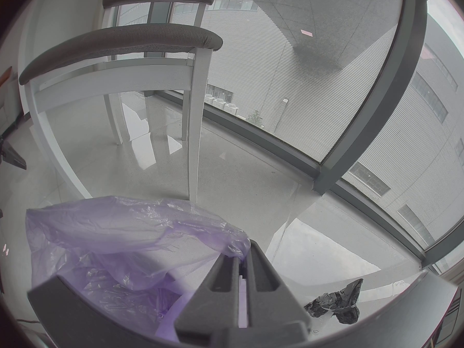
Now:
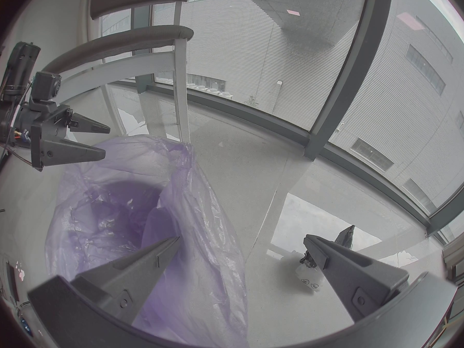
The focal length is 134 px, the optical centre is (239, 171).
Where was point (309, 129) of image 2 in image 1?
[319, 160]
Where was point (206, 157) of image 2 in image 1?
[211, 183]
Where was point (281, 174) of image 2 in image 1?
[289, 209]
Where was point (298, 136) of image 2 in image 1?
[307, 166]
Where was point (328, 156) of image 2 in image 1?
[337, 191]
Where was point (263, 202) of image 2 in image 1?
[270, 242]
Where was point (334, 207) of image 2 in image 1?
[338, 246]
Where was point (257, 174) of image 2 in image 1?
[264, 208]
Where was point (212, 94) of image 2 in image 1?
[222, 109]
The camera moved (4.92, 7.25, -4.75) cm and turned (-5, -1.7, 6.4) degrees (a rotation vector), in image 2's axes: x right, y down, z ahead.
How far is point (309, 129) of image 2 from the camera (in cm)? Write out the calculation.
Same point in image 1: (319, 160)
Lens distortion: too large to triangulate
Depth ≈ 72.3 cm
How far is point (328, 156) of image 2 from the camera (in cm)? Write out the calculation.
Same point in image 1: (337, 191)
Lens distortion: too large to triangulate
Depth ≈ 67.3 cm
